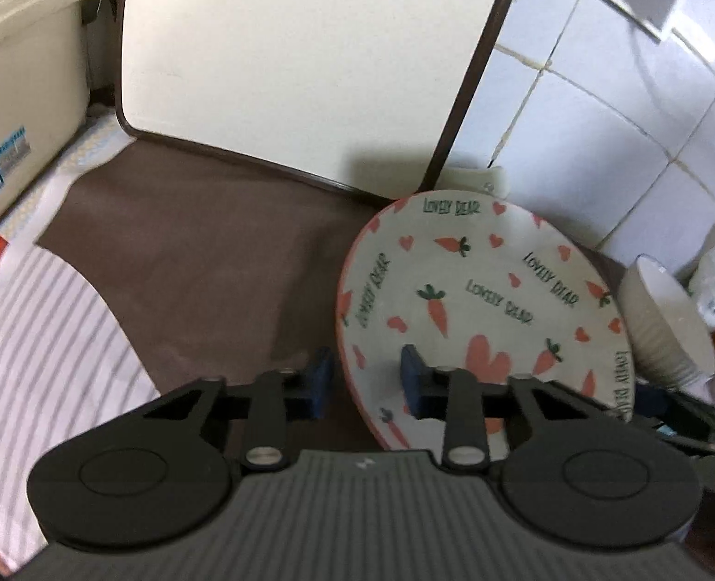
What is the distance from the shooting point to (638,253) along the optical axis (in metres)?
0.272

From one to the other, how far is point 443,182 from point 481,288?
0.274ft

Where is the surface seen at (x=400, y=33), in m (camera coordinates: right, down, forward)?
(0.023, -0.144, 0.153)

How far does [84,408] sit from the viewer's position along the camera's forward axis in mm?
122

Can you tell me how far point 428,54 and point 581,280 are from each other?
18.5cm

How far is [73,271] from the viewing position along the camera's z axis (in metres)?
0.156

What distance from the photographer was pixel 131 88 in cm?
19.7

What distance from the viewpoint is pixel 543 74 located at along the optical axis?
0.186 metres

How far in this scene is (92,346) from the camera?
0.139m

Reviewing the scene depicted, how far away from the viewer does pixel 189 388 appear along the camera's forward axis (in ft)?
0.280

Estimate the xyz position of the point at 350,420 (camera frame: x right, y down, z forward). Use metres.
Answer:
(-0.004, 0.062, 0.154)

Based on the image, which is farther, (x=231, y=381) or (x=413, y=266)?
(x=413, y=266)

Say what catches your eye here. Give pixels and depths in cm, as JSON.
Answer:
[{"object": "round plate", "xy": [489, 305], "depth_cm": 20.3}, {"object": "cream board", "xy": [290, 83], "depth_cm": 18.6}]

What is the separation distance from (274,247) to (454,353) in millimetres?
119

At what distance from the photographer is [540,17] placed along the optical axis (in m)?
0.152

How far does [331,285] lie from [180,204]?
11.5 cm

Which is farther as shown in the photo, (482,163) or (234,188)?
(482,163)

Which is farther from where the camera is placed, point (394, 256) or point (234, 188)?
point (234, 188)
